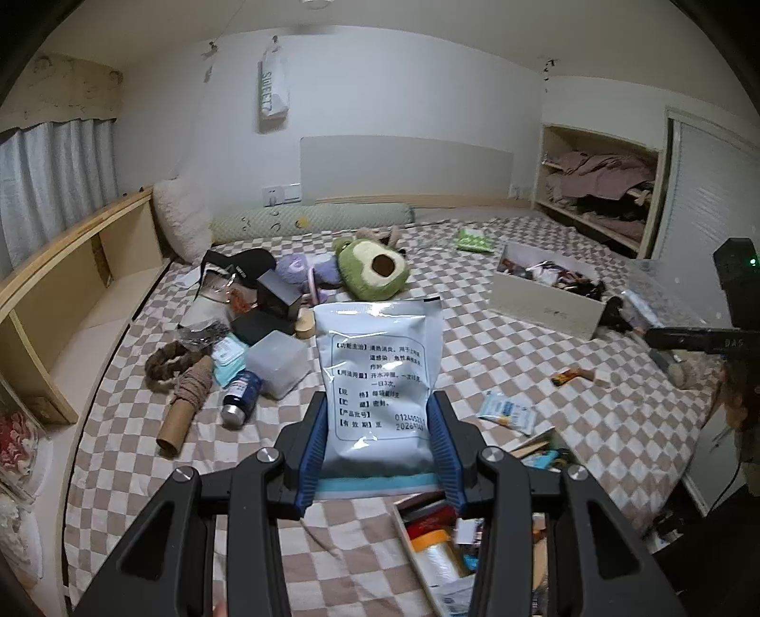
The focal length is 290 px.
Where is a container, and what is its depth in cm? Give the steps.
Position in the image: (278, 359)
Opposite edges: (259, 341), (298, 382)
Size in pixels = √((298 − 259)² + (382 − 341)²) = 57 px
True size ≈ 10.3 cm
Distance = focal length × true size ÷ size in pixels = 290 × 10.3 ÷ 57 = 52.4 cm
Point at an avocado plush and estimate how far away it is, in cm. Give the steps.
Position in the image: (373, 271)
Opposite edges: (340, 273), (403, 256)
Size in pixels = √((403 − 340)² + (273 − 256)²) = 65 px
True size ≈ 16.9 cm
Distance = focal length × true size ÷ size in pixels = 290 × 16.9 ÷ 65 = 75.4 cm
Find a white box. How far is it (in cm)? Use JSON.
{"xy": [571, 313], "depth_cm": 61.4}
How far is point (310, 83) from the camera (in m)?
0.893
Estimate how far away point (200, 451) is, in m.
0.359
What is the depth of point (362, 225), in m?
1.212
